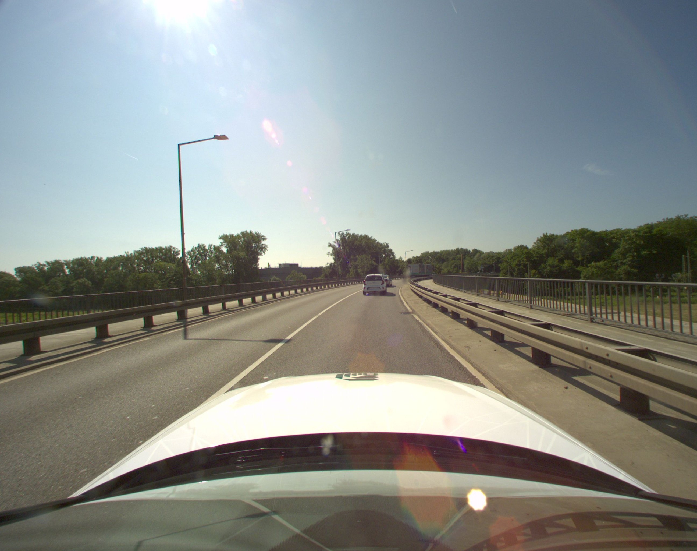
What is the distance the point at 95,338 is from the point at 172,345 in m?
2.29

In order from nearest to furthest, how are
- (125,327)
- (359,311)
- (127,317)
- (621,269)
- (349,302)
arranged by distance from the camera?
1. (127,317)
2. (125,327)
3. (359,311)
4. (349,302)
5. (621,269)

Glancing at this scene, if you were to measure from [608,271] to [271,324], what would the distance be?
4096 inches

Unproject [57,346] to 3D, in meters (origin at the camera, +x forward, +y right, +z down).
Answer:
(5.75, -6.51, 1.57)

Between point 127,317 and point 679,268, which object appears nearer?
point 127,317

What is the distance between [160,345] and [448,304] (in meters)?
7.33

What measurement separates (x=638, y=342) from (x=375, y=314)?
6679mm

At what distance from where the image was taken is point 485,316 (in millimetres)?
5031

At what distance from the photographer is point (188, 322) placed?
27.8 feet

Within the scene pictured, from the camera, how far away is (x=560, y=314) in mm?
7313

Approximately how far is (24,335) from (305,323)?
5681 millimetres

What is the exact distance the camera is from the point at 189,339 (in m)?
6.47

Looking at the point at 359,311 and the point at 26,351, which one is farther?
the point at 359,311

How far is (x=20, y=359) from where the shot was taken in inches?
189

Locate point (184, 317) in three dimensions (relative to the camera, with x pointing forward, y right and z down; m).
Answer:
(9.19, -5.97, 1.50)

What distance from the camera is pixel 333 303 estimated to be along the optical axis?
45.1 feet

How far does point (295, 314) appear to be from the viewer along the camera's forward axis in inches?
399

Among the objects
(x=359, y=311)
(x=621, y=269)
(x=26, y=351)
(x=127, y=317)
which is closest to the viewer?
(x=26, y=351)

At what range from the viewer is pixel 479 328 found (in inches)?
246

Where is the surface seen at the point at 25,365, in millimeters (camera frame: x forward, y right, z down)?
(4511, -5669, 1562)

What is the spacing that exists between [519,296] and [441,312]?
2928 mm

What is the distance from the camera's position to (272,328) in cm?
756

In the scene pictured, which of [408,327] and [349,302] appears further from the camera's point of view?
[349,302]
